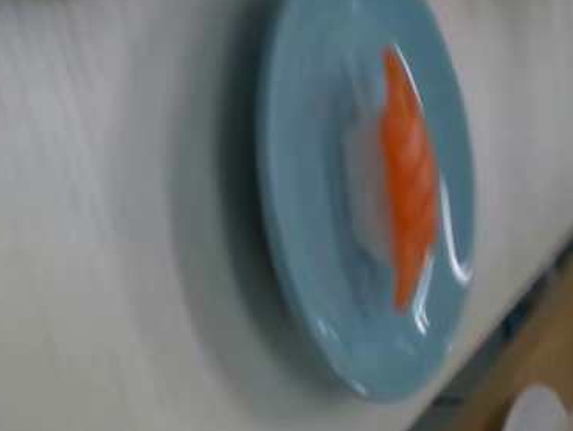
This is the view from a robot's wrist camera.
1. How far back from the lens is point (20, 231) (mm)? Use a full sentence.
The estimated depth of point (20, 231) from the camera is 256 mm.
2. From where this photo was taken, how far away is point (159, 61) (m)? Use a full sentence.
From the viewpoint of this photo, point (159, 61) is 0.30 m away.
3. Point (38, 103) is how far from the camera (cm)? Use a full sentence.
Along the camera's viewing axis, point (38, 103) is 26 cm out.
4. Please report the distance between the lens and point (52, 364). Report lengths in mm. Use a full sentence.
Point (52, 364) appears at a camera distance of 262 mm.
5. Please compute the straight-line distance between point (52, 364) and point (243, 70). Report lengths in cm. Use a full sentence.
A string stretched from point (52, 364) to point (243, 70) would measure 12 cm.
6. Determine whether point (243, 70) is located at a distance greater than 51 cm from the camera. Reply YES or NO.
NO
